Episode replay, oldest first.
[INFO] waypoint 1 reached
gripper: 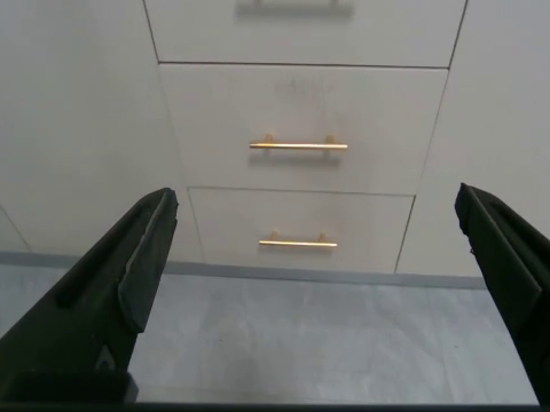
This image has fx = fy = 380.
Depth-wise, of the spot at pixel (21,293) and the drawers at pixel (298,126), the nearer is the drawers at pixel (298,126).
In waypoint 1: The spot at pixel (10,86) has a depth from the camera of five hundred eighty-four millimetres.
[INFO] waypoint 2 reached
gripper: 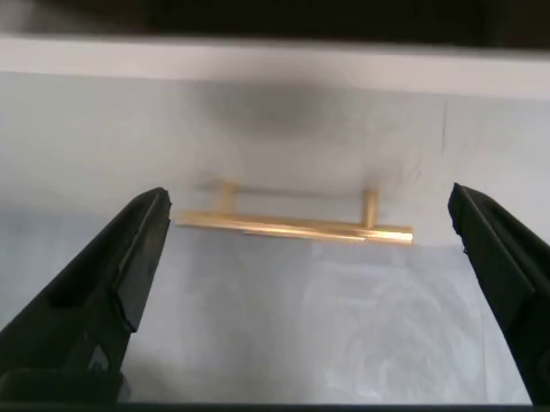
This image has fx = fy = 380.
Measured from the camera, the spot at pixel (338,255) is six hundred sixty-four millimetres away.
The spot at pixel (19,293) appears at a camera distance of six hundred ninety-five millimetres.
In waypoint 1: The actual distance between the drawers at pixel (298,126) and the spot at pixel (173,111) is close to one hundred ninety-five millimetres.
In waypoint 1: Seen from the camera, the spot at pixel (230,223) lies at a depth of seven hundred forty-four millimetres.
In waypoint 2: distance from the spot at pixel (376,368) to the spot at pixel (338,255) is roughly one hundred ninety-seven millimetres
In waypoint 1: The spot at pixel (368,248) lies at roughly seven hundred sixty-eight millimetres from the camera.
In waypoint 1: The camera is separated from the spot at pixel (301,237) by seven hundred fifty-five millimetres.
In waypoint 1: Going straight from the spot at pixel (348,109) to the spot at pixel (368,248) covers three hundred twenty-six millimetres.
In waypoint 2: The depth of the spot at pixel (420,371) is six hundred nine millimetres.
